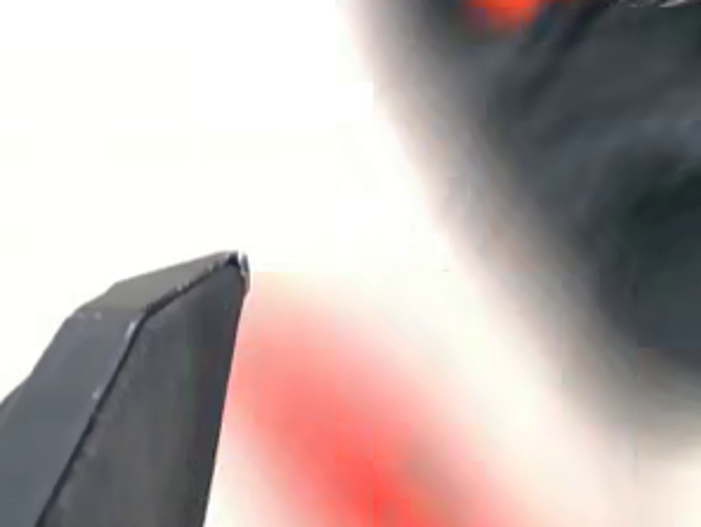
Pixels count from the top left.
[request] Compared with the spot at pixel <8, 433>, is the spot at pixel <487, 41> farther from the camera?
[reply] yes
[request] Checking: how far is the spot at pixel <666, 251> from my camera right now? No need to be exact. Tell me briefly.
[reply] The depth of the spot at pixel <666, 251> is 17 centimetres.
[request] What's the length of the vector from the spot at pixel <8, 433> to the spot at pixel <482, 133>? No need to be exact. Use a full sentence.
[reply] Measured in 3D, the distance from the spot at pixel <8, 433> to the spot at pixel <482, 133> is 13 centimetres.
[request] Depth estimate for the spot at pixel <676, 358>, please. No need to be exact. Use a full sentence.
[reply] From the lens, the spot at pixel <676, 358> is about 17 centimetres away.
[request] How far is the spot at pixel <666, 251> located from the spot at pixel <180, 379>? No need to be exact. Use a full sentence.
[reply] The Euclidean distance from the spot at pixel <666, 251> to the spot at pixel <180, 379> measures 11 centimetres.
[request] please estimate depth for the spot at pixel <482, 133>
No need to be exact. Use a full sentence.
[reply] Along the camera's viewing axis, the spot at pixel <482, 133> is 19 centimetres out.
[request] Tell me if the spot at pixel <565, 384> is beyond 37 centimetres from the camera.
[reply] no
